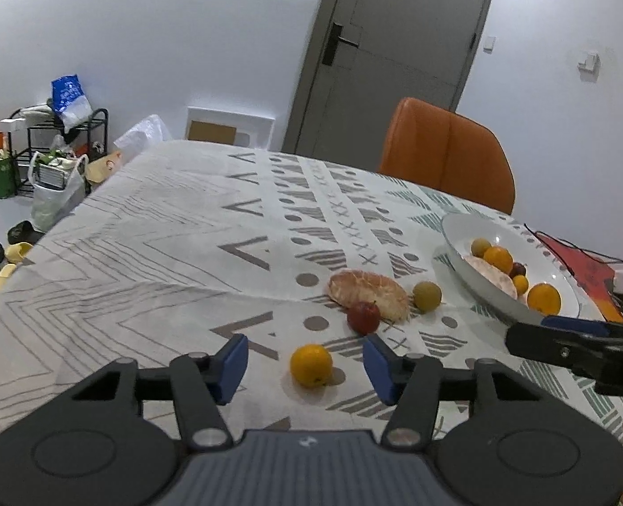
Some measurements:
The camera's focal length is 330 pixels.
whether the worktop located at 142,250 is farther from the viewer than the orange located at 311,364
yes
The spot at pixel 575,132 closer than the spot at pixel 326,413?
no
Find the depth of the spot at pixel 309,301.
25.1 centimeters
